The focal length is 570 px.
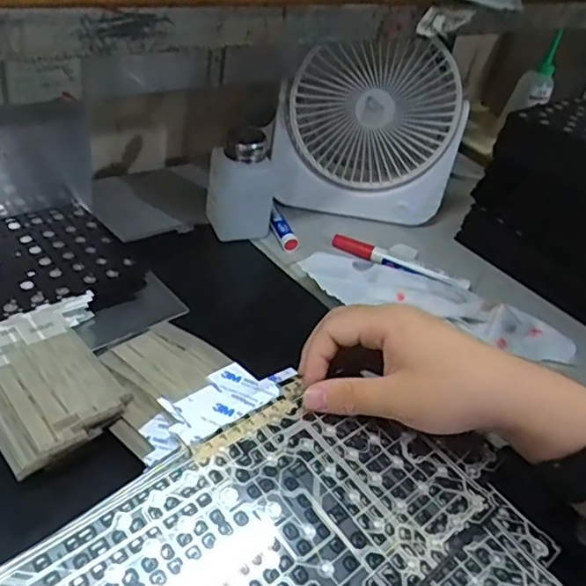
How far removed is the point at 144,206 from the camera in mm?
607

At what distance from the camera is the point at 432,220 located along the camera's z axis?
2.141 ft

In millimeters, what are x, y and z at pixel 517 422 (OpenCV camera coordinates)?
(123, 71, 314)

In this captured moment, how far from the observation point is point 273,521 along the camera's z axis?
0.289 meters

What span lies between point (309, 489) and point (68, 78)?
383mm

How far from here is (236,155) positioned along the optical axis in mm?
525

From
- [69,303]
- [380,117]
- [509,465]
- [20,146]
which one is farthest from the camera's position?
[380,117]

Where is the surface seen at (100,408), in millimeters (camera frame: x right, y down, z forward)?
(-118, 71, 350)

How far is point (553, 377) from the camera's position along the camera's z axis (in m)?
0.319

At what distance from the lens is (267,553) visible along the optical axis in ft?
0.912

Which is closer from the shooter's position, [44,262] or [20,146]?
[44,262]

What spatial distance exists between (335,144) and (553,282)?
0.856 ft

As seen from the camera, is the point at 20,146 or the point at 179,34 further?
the point at 20,146

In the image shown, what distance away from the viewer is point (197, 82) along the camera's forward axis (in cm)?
67.2

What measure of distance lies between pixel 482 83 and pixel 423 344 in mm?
839

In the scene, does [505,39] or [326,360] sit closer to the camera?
[326,360]

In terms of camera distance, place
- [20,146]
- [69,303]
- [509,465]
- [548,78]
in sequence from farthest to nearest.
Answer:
[548,78] → [20,146] → [69,303] → [509,465]

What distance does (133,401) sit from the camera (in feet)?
1.178

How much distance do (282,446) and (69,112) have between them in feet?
1.218

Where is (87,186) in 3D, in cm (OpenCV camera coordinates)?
(-19.7, -10.2, 54.9)

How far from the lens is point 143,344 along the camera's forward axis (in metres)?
0.387

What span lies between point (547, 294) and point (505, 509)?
30.6 centimetres

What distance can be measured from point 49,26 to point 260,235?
0.321 meters
